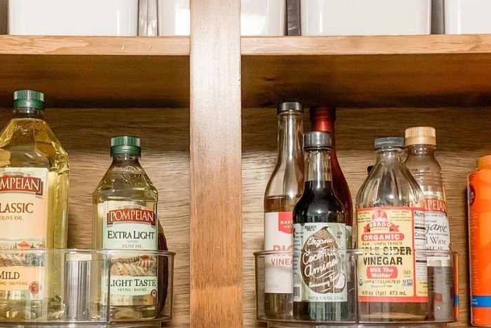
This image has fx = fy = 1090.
What's the distance between the olive oil bottle at (22, 218) and the clear plastic bin at (72, 288), in cm?

10

Along the viewing direction, how far away is the olive oil bottle at (22, 218), in cm?

124

Is the clear plastic bin at (72, 288) farther from the camera than the spot at pixel (161, 137), or is it the other way around?

spot at pixel (161, 137)

Quick check: how far is the spot at pixel (161, 137) from the spot at pixel (217, 114), in cm?

28

What's the distance from my viewpoint to the spot at pixel (217, 114), in cm?

121

Let me know the depth of the spot at pixel (472, 15). Give it in cm.

123

Please give distance of the spot at pixel (354, 23) from the spot at pixel (472, 15). Give it in cm.

13

